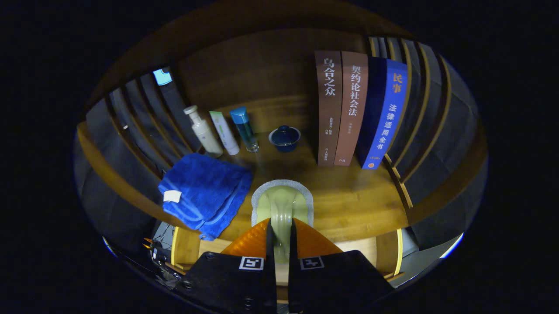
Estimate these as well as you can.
Give the range difference of pixel x=196, y=79 relative to pixel x=320, y=67. Roughly is fine. 128 mm.
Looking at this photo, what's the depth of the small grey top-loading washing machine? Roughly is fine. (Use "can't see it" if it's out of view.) can't see it
Depth to pixel x=332, y=63, please. Roughly is fine. 138 mm.
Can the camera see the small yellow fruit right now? No.
